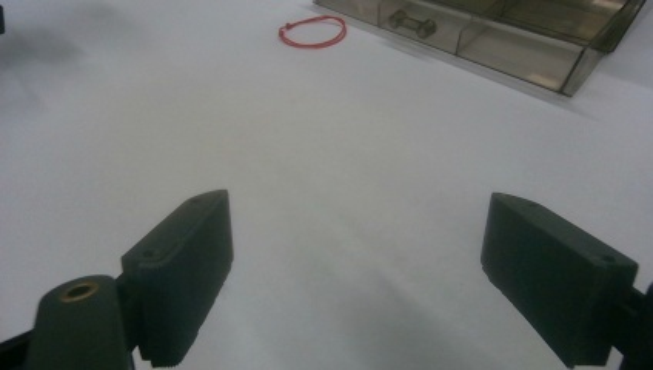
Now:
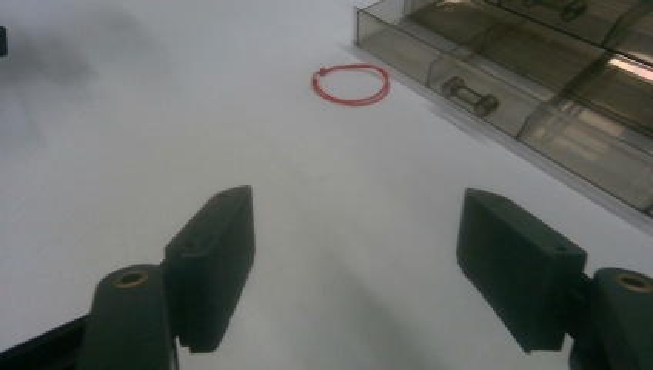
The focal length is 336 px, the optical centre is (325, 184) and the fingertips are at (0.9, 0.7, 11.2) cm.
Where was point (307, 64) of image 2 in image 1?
[274, 22]
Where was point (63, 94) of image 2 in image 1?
[57, 70]
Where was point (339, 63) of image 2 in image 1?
[302, 18]
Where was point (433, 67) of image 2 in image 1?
[381, 6]
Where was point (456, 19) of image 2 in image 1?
out of view
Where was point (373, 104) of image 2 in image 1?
[334, 44]
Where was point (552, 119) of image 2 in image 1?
[479, 29]
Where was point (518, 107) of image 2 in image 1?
[451, 24]
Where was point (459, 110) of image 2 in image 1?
[407, 40]
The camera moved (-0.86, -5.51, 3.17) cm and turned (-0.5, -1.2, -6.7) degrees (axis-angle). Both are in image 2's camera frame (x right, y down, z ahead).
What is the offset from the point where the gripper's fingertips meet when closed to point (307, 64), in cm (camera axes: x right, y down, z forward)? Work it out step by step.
Match in image 1: (274, 22)
Lens distortion: small
Corrected for the turn = (274, 22) rotated by (0.5, 1.2, 6.7) degrees = (300, 14)
Disparity in y = 14 - 64 = -50 px
Pixels from centre = 14 - 184 = -170 px
Depth = (focal length · move down - pixels from centre · move ahead) / disparity = (336 · (-5.51) - (-170) · 3.17) / (-50) = (-1851.36 - (-538.9)) / (-50) = -1312.46 / (-50) = 26.2 cm
Right of the camera = (x - centre x) · depth / focal length = (307 - 325) · 26.2 / 336 = -1.4 cm
Down from the camera = (y - centre y) · depth / focal length = (64 - 184) · 26.2 / 336 = -9.4 cm
From the fingertips = (right, down, depth) - fingertips = (-1.4, -9.4, 26.2) - (0.9, 0.7, 11.2) = (-2.3, -10.1, 15.0) cm
Would closing now pinch that exact spot? no
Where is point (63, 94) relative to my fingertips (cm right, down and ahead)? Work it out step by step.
Match in image 1: (57, 70)
Lens distortion: small
Corrected for the turn = (57, 70) rotated by (0.5, 1.2, 6.7) degrees = (82, 39)
Disparity in y = 39 - 94 = -55 px
Pixels from centre = 39 - 184 = -145 px
Depth = (focal length · move down - pixels from centre · move ahead) / disparity = (336 · (-5.51) - (-145) · 3.17) / (-55) = (-1851.36 - (-459.65)) / (-55) = -1391.71 / (-55) = 25.3 cm
Right of the camera ≈ -20.0 cm
Down from the camera ≈ -6.8 cm
From the fingertips = (right, down, depth) - fingertips = (-20.0, -6.8, 25.3) - (0.9, 0.7, 11.2) = (-20.9, -7.5, 14.1) cm
Would closing now pinch that exact spot? no
